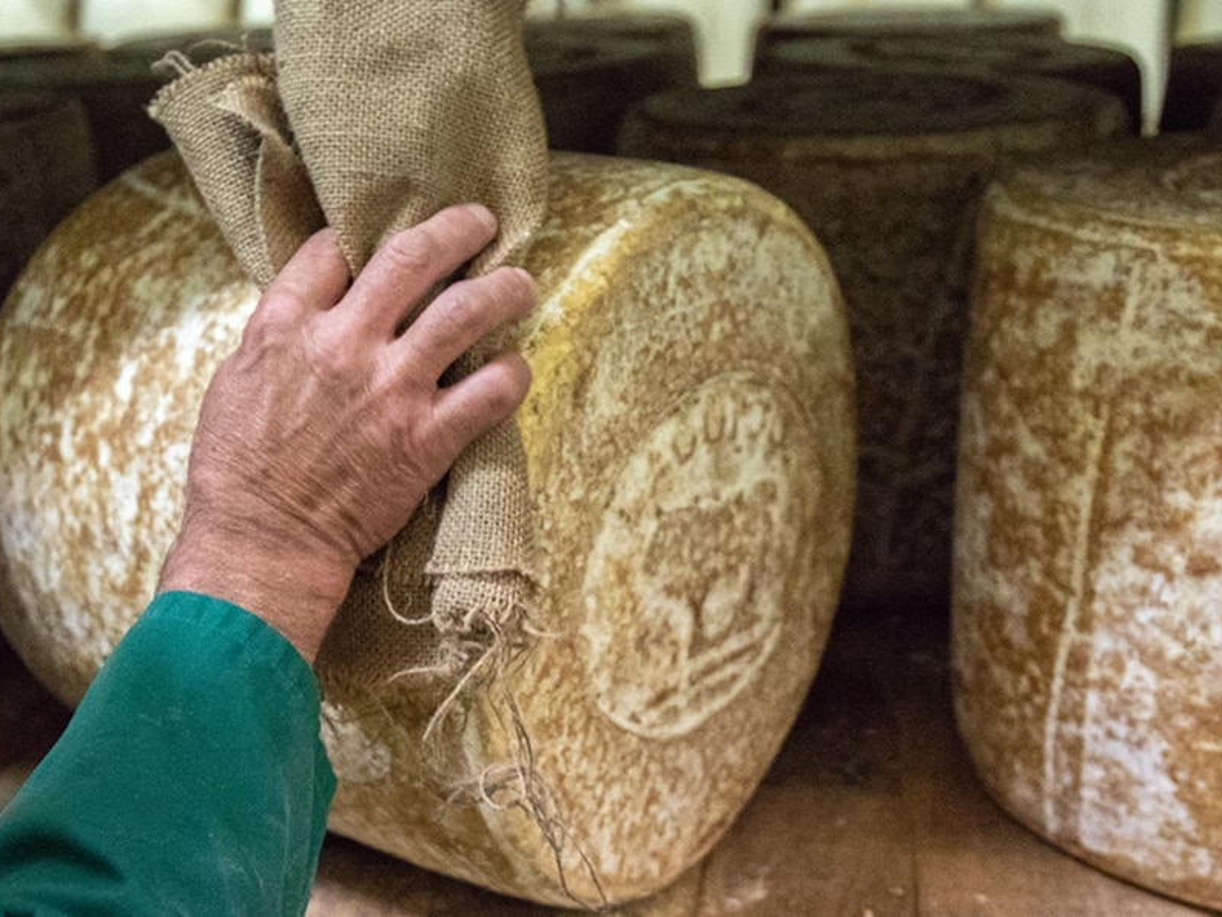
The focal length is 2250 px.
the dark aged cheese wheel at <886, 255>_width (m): 0.36
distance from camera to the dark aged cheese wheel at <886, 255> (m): 1.48
